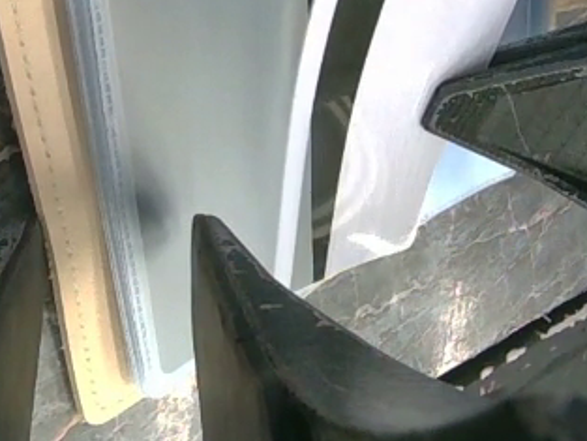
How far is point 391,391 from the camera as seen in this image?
0.078 meters

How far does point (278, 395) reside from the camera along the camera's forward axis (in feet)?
0.247

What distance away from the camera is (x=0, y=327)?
0.094 m

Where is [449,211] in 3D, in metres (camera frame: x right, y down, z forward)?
(0.042, -0.003, 0.245)

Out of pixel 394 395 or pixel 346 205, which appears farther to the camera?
pixel 346 205

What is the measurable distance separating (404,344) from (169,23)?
138 mm

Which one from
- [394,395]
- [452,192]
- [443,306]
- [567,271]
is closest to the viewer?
[394,395]

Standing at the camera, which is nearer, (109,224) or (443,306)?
(109,224)

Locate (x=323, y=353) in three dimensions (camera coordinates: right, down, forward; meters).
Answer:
(0.003, 0.014, 0.090)

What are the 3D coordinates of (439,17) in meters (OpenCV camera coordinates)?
(0.032, -0.046, 0.189)

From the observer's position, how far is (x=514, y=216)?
0.891ft

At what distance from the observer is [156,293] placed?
0.168m

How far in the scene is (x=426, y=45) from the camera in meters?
0.191

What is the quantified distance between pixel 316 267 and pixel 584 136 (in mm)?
66

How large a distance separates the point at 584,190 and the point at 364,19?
65 millimetres

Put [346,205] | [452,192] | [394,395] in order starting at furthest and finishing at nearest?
1. [452,192]
2. [346,205]
3. [394,395]

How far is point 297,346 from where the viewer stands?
0.299 ft

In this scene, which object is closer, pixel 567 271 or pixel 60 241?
pixel 60 241

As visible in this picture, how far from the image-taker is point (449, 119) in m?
0.199

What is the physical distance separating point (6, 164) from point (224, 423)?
65 mm

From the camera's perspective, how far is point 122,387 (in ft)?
0.568

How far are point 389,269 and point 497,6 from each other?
7.6 centimetres

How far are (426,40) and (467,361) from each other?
130mm
